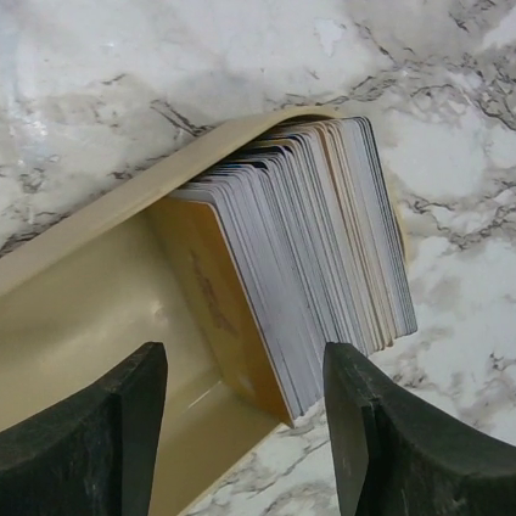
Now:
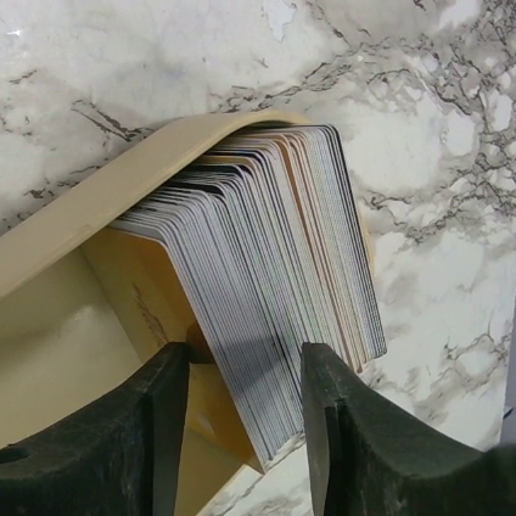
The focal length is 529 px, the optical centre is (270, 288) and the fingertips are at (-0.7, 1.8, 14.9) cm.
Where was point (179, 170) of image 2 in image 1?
[233, 151]
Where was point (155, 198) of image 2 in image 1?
[211, 173]
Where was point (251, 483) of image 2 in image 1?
[292, 462]
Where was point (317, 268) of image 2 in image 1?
[350, 241]
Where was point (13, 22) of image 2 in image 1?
[109, 36]
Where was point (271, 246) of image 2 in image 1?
[309, 218]
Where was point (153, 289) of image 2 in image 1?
[206, 253]
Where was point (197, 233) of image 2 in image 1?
[244, 200]
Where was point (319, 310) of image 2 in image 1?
[352, 283]
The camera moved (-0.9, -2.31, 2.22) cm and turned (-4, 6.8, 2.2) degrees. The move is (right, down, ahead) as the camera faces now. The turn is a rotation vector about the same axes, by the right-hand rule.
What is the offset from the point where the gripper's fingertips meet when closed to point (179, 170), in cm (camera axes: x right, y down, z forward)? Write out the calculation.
In image 1: (233, 151)
Lens distortion: small
With the camera's turn undone = (233, 151) rotated by (4, -6.8, -2.2) degrees = (161, 111)
Disparity in y = 111 - 170 = -59 px
Pixels from centre = 111 - 288 = -177 px
Depth = (focal length * move down - pixels from centre * move ahead) / disparity = (529 * (-2.31) - (-177) * 2.22) / (-59) = (-1221.99 - (-392.94)) / (-59) = -829.05 / (-59) = 14.1 cm
Right of the camera = (x - centre x) * depth / focal length = (179 - 270) * 14.1 / 529 = -2.4 cm
Down from the camera = (y - centre y) * depth / focal length = (170 - 288) * 14.1 / 529 = -3.1 cm
From the fingertips = (right, down, depth) - fingertips = (-2.4, -3.1, 14.1) - (-0.7, 1.8, 14.9) = (-1.7, -4.9, -0.8) cm
Is that point where the fingertips would close? no
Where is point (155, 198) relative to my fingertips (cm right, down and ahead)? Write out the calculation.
In image 1: (211, 173)
Lens distortion: small
With the camera's turn undone = (211, 173) rotated by (4, -6.8, -2.2) degrees = (139, 134)
Disparity in y = 134 - 198 = -64 px
Pixels from centre = 134 - 288 = -154 px
Depth = (focal length * move down - pixels from centre * move ahead) / disparity = (529 * (-2.31) - (-154) * 2.22) / (-64) = (-1221.99 - (-341.88)) / (-64) = -880.11 / (-64) = 13.8 cm
Right of the camera = (x - centre x) * depth / focal length = (155 - 270) * 13.8 / 529 = -3.0 cm
Down from the camera = (y - centre y) * depth / focal length = (198 - 288) * 13.8 / 529 = -2.3 cm
From the fingertips = (right, down, depth) - fingertips = (-3.0, -2.3, 13.8) - (-0.7, 1.8, 14.9) = (-2.3, -4.1, -1.1) cm
Is that point where the fingertips would close? no
